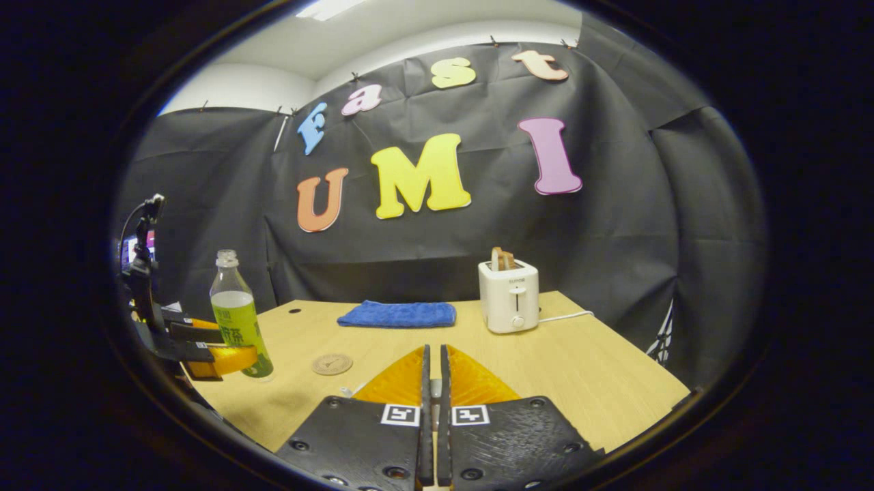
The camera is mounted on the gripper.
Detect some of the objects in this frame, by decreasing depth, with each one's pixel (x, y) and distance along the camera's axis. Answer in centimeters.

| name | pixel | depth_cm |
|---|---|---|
| colorful letter sign | [308, 129] | 88.7 |
| colorful letter sign | [308, 221] | 86.7 |
| colorful letter sign | [366, 98] | 78.1 |
| colorful letter sign | [437, 166] | 70.2 |
| blue towel | [369, 314] | 62.4 |
| colorful letter sign | [556, 176] | 55.5 |
| white toaster | [509, 298] | 44.2 |
| round wooden coaster | [334, 363] | 36.3 |

